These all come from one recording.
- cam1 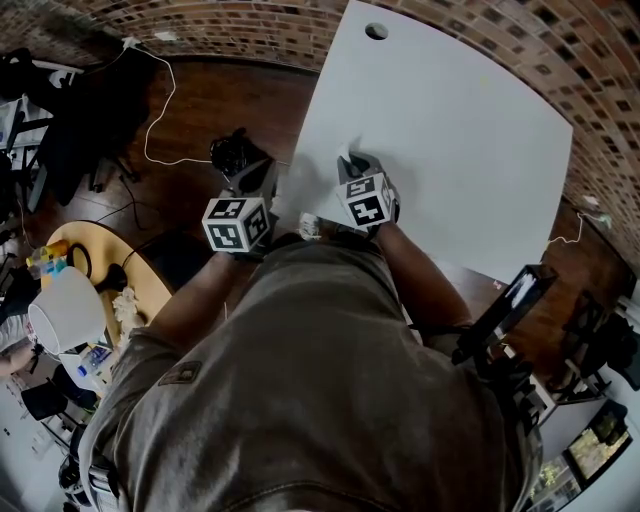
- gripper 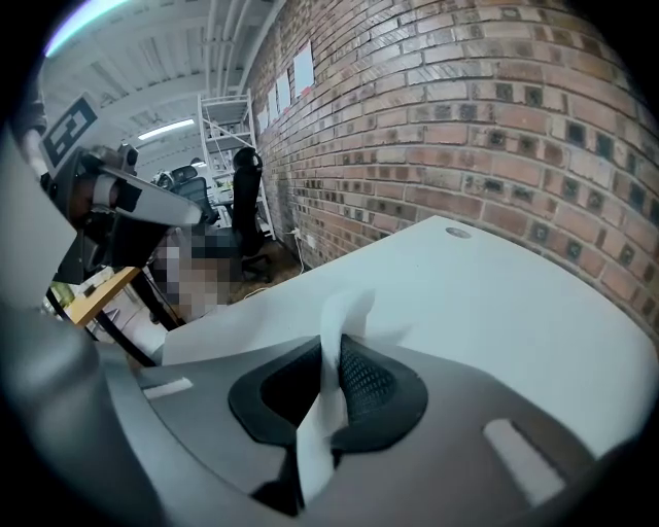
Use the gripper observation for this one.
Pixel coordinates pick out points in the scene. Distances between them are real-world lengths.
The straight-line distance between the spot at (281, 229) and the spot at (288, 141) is 980 mm.
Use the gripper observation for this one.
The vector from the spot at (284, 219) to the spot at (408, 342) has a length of 1592 mm.
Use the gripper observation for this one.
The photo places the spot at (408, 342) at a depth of 114 mm.
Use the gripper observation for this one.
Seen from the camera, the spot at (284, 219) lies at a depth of 1526 mm.
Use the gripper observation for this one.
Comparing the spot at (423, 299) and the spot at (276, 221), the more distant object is the spot at (276, 221).
